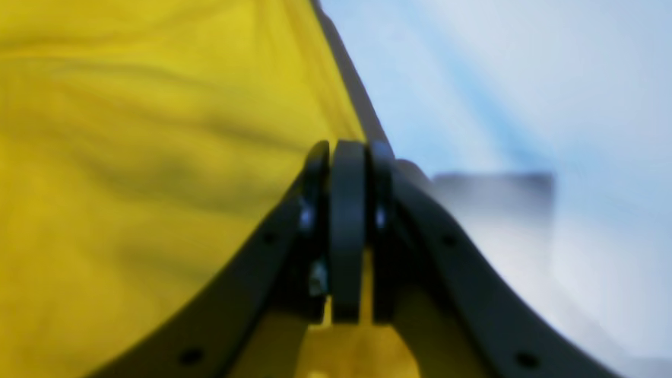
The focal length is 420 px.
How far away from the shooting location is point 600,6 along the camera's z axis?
0.14 m

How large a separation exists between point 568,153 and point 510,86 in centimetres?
3.4

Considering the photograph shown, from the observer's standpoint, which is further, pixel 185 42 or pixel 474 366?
pixel 185 42

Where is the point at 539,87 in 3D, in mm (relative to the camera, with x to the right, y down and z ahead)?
(75, -37, 152)

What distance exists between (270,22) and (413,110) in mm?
66

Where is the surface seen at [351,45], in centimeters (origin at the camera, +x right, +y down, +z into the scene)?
(0.6, -5.5, 16.2)

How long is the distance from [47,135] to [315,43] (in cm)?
12.1

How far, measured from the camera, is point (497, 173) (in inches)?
6.23

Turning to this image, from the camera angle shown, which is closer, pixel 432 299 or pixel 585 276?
pixel 432 299

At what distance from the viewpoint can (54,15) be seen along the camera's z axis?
7.27 inches

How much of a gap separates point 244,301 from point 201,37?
0.14 m

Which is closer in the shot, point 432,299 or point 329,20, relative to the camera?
point 432,299

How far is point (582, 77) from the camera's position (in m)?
0.15

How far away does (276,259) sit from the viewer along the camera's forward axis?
0.08 meters

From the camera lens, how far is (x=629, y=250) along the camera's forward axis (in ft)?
0.50

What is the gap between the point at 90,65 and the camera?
179 mm

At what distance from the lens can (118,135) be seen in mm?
179

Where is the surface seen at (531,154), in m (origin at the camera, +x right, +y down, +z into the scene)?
(0.074, -0.013, 0.155)

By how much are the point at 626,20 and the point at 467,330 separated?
0.14m

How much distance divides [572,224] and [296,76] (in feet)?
0.40

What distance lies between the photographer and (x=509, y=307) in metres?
0.07
